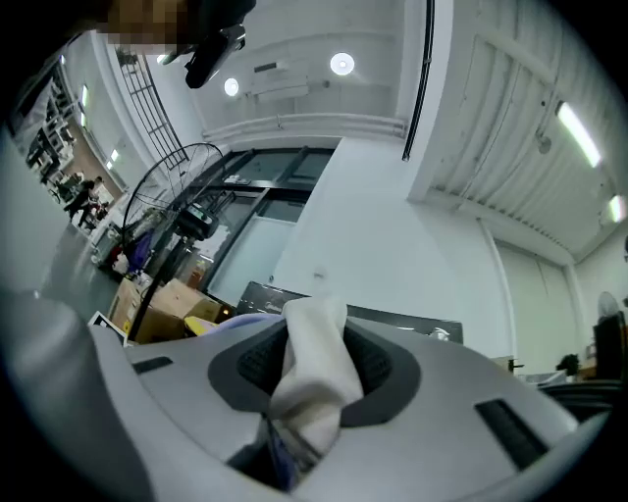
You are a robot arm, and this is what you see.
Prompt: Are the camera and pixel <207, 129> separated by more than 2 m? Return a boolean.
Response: true

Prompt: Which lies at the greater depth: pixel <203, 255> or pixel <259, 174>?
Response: The more distant is pixel <259, 174>.

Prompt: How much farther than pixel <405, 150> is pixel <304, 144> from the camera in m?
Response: Approximately 1.32 m.

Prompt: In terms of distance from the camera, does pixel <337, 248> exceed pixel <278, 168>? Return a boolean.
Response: false

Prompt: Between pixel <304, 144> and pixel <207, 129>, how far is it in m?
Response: Approximately 4.10 m.

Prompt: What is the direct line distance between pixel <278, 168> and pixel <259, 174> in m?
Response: Around 0.46 m, point to point.

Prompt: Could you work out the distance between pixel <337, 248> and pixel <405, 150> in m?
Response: 2.45 m or so.

